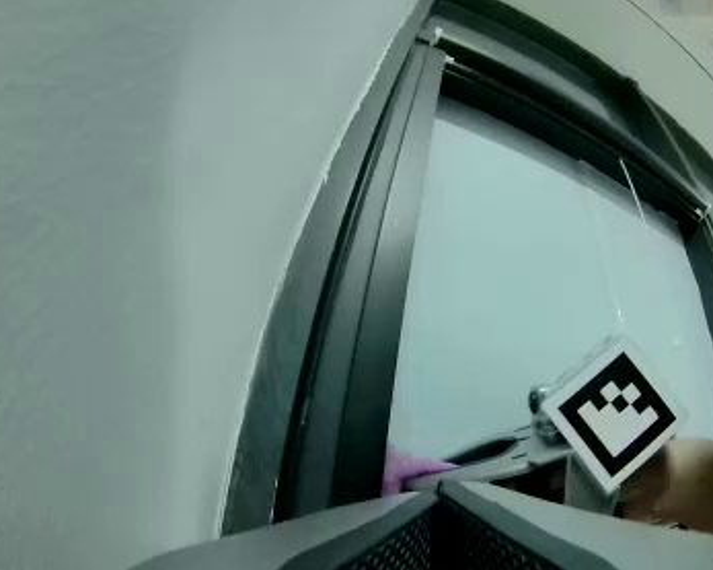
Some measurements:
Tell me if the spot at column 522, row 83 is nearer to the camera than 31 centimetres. no
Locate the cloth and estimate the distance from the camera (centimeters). column 416, row 470, 19.2 centimetres
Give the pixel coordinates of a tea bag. tea bag not visible
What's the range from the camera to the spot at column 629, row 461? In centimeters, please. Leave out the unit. 10.3
